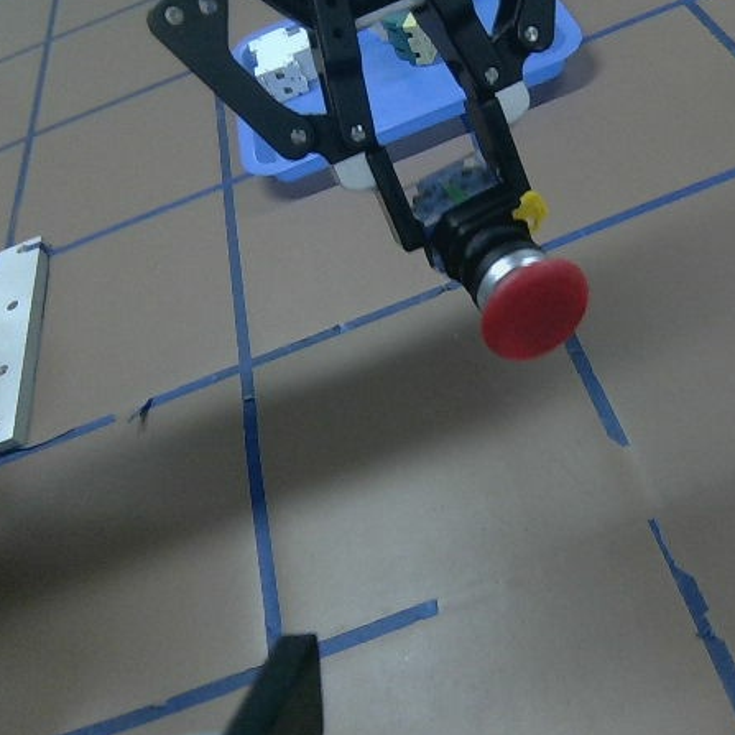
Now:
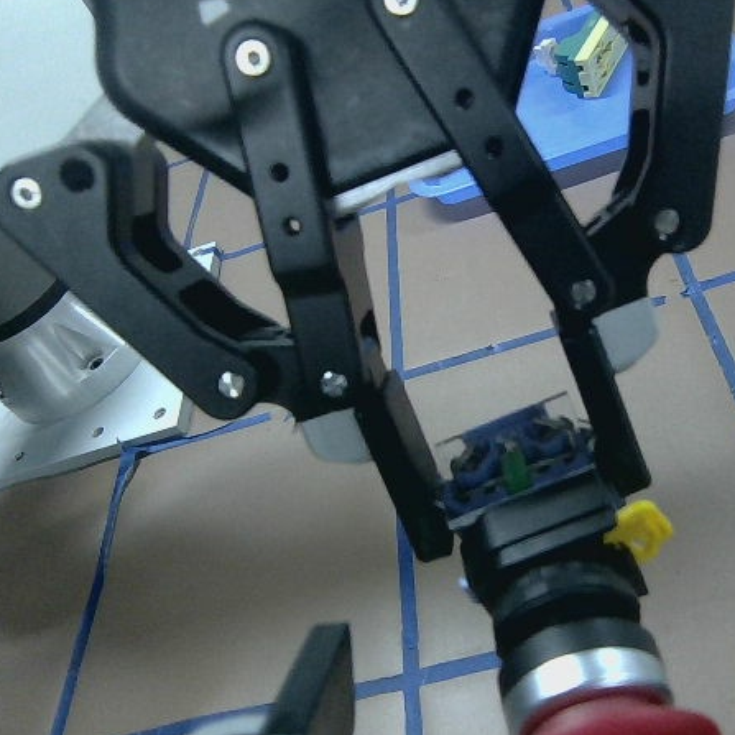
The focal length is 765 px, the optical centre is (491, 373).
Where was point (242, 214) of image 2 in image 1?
[68, 203]
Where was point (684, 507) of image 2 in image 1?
[528, 466]
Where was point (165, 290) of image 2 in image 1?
moved
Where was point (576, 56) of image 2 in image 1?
[403, 23]
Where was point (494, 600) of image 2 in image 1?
moved
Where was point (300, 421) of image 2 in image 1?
moved
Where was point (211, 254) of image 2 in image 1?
[37, 249]
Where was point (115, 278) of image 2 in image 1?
moved
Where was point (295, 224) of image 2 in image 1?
moved
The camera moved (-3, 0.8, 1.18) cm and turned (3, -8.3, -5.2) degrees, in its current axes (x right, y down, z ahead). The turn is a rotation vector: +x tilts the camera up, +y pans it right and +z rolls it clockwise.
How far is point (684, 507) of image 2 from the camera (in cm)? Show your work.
Same point in image 1: (528, 466)
Lens distortion: small
With the camera's turn undone = (528, 466) rotated by (-3, 8.3, 5.2) degrees = (631, 517)
Parallax in x = 631 − 684 = -53 px
Pixels from centre = 631 − 491 = 140 px
Depth = (focal length × move right − pixels from centre × move ahead) ÷ parallax = (765 × (-3) − 140 × 1.18) ÷ (-53) = (-2295 − 165.2) ÷ (-53) = -2460.2 ÷ (-53) = 46.4 cm
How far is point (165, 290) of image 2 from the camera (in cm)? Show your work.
Same point in image 1: it moved, so can't triangulate
Depth ≈ 14.3 cm
